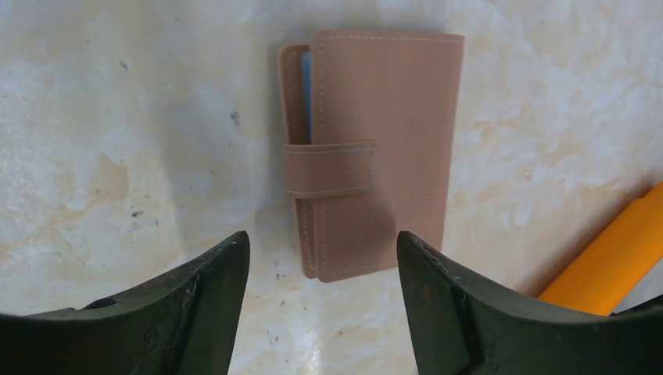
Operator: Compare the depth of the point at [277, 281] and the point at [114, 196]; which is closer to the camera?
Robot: Between the point at [114, 196] and the point at [277, 281], the nearer to the camera turns out to be the point at [114, 196].
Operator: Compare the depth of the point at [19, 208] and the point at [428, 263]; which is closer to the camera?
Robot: Between the point at [428, 263] and the point at [19, 208], the nearer to the camera turns out to be the point at [428, 263].
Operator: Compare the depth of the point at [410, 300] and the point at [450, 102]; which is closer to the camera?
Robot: Between the point at [450, 102] and the point at [410, 300], the nearer to the camera turns out to be the point at [410, 300].
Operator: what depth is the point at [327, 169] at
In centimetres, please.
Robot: Relative to the camera, the point at [327, 169] sits at a depth of 13.4 cm.
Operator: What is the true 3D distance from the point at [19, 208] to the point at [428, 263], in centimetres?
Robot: The point at [19, 208] and the point at [428, 263] sit about 15.7 cm from each other.
